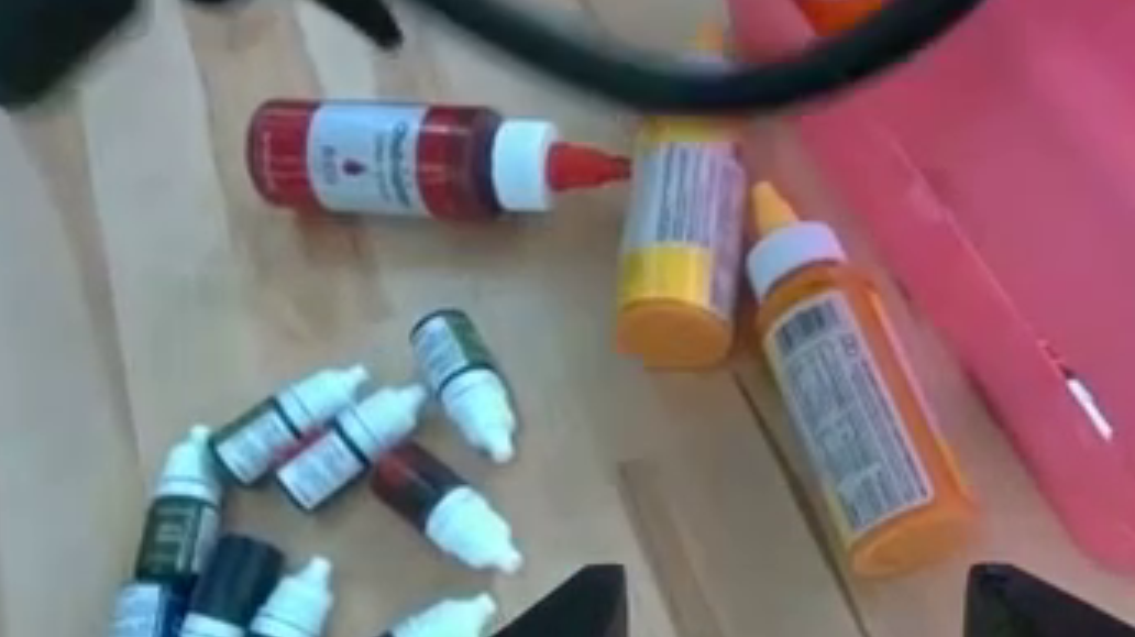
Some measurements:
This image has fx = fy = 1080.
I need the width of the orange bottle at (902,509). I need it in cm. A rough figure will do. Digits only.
3
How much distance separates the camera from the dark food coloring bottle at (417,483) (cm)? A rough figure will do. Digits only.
29
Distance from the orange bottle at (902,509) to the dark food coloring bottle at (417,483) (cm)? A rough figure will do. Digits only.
13
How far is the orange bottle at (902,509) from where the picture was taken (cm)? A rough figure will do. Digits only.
25
